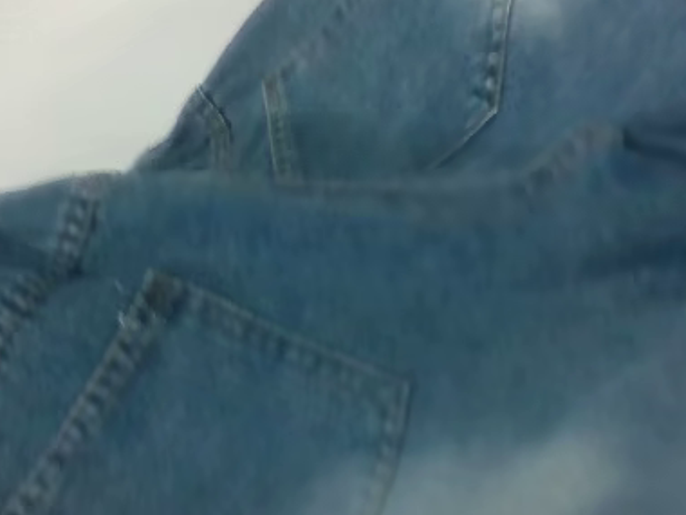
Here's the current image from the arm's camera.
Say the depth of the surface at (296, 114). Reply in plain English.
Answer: It's roughly 0.543 meters from the lens.
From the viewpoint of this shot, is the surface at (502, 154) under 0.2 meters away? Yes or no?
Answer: No
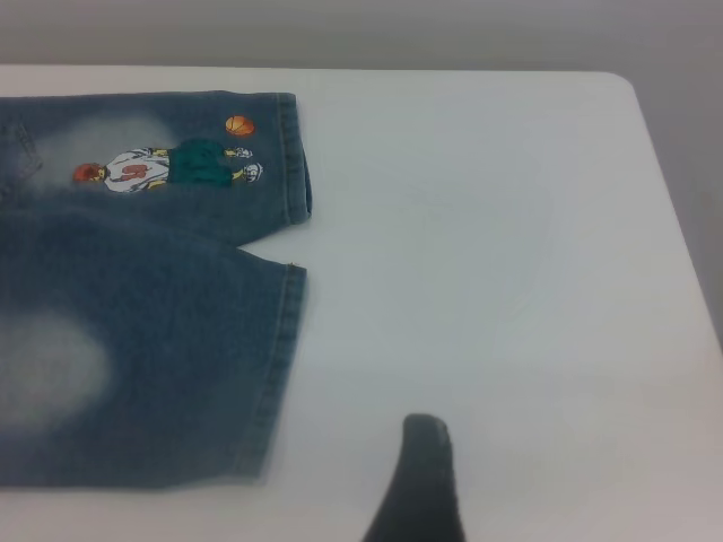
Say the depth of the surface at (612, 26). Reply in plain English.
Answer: It's roughly 0.701 meters from the lens.
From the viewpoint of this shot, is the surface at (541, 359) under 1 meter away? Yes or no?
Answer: Yes
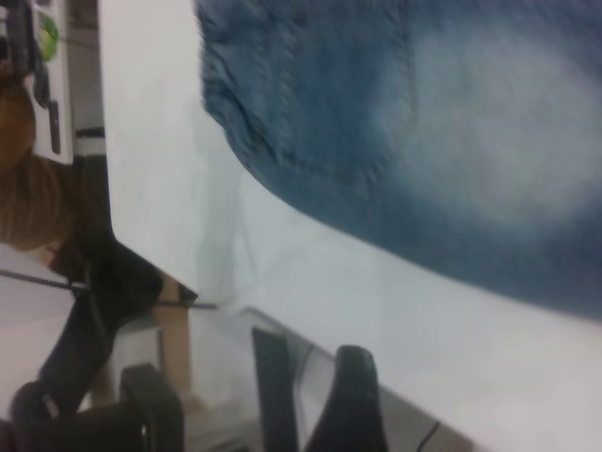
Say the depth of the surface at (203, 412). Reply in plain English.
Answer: It's roughly 1.365 meters from the lens.
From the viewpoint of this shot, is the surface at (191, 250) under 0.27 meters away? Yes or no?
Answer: No
